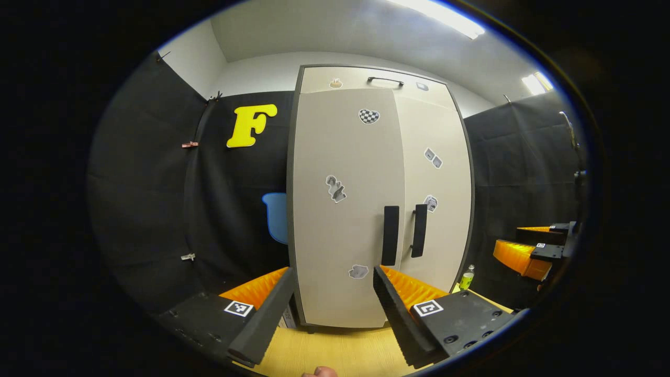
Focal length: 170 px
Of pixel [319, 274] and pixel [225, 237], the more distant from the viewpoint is pixel [225, 237].
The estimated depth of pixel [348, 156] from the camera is 0.411m.
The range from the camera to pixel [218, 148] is 0.825m.
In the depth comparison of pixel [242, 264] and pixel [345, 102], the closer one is pixel [345, 102].
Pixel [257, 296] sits 0.090m from the camera.
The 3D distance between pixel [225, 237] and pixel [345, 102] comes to 0.973m.
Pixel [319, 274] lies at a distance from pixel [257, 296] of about 0.356m.
